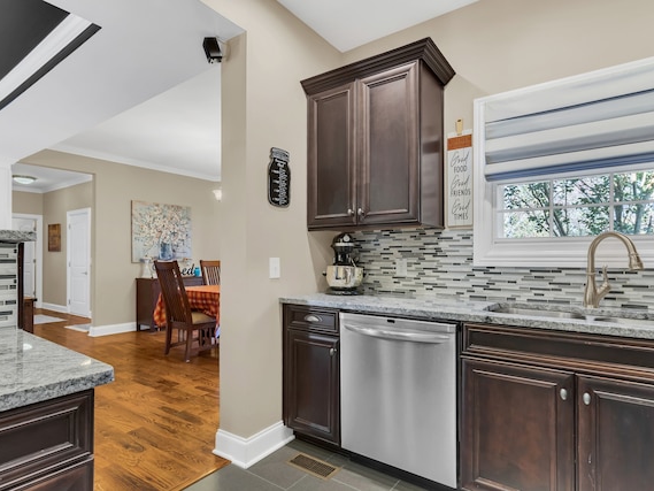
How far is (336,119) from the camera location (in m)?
2.48

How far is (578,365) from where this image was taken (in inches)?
58.4

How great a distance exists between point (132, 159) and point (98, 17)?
425cm

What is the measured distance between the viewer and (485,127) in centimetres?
226

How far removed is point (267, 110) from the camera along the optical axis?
7.58ft

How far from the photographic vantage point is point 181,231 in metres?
6.62

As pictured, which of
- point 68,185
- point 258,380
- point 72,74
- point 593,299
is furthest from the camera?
point 68,185

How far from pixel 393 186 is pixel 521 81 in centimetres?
96

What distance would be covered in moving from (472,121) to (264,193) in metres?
1.34

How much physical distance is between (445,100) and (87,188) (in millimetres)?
6866

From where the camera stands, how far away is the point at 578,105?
1986 millimetres

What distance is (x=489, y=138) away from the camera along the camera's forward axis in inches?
88.5

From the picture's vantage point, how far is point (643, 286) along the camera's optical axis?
1861mm

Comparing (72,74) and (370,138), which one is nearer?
(370,138)

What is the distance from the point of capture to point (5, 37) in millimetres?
2747

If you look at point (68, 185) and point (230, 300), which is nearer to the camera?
point (230, 300)

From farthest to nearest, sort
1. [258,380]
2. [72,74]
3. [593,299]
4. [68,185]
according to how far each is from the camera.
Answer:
1. [68,185]
2. [72,74]
3. [258,380]
4. [593,299]

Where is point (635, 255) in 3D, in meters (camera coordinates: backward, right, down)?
(-1.69, 1.39, 0.05)

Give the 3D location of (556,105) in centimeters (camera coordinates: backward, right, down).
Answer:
(-205, 125, -76)

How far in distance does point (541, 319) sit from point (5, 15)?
357 centimetres

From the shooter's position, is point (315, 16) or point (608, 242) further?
point (315, 16)

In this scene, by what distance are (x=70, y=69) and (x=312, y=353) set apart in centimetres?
254

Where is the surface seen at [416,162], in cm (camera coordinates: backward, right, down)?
(-216, 51, -47)
